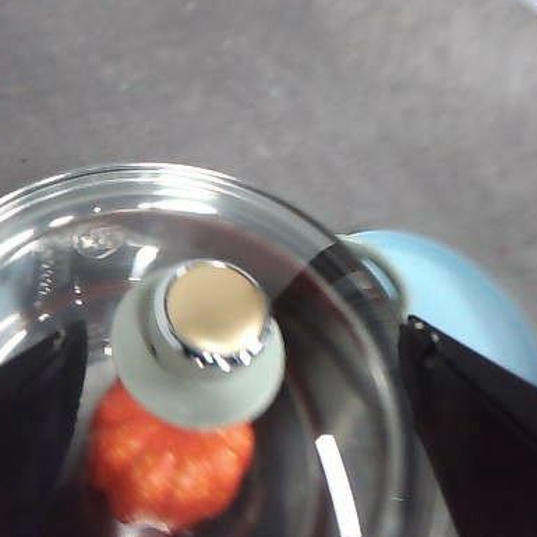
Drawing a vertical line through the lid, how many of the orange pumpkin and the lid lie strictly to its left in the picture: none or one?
one

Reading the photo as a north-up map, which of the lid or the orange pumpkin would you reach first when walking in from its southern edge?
the orange pumpkin

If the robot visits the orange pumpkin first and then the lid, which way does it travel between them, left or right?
right

